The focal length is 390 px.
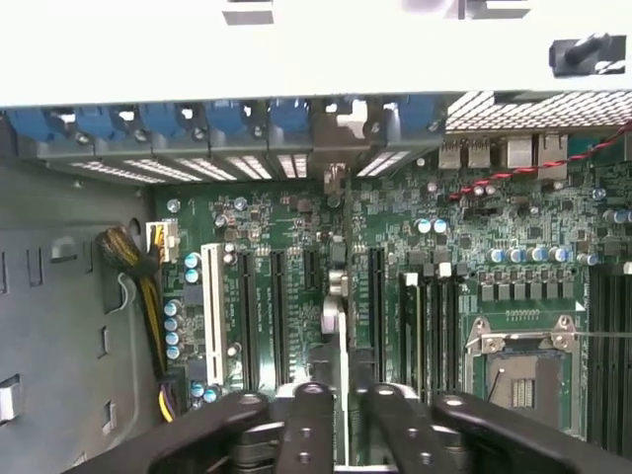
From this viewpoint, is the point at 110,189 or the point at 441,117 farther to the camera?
the point at 110,189

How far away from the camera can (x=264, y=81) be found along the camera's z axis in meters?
0.094

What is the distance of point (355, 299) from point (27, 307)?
0.170 m

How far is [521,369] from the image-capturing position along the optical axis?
0.252m

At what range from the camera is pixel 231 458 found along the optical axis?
3.74 inches

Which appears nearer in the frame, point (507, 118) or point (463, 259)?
point (507, 118)

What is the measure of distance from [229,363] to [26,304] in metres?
0.131

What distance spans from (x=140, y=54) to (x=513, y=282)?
24.2cm

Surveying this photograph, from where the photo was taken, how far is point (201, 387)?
0.245m

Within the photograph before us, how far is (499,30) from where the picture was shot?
0.310 ft

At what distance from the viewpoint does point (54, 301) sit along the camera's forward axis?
0.509ft

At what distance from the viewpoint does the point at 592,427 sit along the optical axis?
256mm

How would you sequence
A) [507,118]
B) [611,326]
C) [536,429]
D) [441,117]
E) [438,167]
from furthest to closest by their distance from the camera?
[611,326] > [438,167] > [507,118] > [441,117] > [536,429]

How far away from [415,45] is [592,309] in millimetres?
239

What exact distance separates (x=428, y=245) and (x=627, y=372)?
16.0 cm

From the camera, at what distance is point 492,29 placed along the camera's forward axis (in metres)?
0.094

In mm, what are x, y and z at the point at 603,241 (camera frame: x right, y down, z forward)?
(188, 0, 250)

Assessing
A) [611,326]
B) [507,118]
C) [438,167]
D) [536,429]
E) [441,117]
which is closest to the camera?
[536,429]

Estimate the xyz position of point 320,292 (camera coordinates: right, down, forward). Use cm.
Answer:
(0.3, 3.3, 24.9)

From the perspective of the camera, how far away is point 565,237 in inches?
9.83

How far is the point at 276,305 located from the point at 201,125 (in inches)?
5.50

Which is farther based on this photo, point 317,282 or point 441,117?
point 317,282

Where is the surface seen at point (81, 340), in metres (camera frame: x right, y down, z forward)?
(-0.104, 0.044, 0.172)
